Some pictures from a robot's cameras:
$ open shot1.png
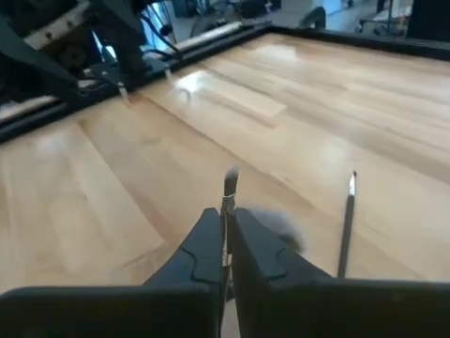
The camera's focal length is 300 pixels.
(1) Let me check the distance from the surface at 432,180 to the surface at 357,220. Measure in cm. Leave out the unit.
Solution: 9.5
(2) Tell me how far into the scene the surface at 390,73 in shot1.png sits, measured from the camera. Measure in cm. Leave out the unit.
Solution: 51.0
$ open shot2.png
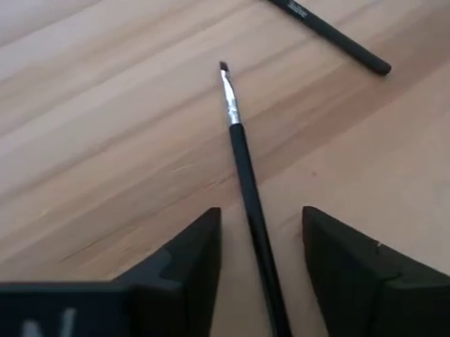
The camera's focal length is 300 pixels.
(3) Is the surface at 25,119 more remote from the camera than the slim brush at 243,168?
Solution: Yes
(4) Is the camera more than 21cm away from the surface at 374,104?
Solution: No
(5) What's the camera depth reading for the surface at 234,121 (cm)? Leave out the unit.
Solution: 9.6
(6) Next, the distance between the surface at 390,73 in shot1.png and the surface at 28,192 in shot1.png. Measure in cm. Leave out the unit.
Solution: 57.3
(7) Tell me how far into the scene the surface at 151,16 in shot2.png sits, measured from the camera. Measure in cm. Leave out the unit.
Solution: 12.7
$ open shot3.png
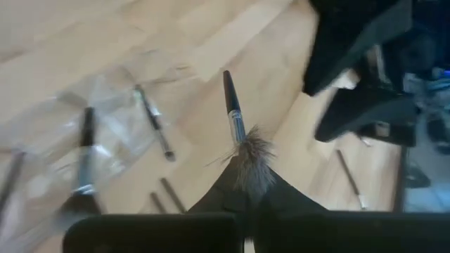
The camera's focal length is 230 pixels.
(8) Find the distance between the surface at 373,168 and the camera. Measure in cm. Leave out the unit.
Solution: 54.1
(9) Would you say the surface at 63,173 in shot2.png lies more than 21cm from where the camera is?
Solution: No
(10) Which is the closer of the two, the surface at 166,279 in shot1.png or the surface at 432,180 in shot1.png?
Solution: surface at 166,279 in shot1.png
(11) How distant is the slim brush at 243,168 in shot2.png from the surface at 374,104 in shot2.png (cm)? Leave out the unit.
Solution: 4.7
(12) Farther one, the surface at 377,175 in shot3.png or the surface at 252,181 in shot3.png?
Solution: surface at 377,175 in shot3.png
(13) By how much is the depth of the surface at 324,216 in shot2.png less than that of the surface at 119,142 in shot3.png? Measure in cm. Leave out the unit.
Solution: 15.7
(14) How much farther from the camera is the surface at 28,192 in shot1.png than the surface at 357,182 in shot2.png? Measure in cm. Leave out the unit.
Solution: 30.6
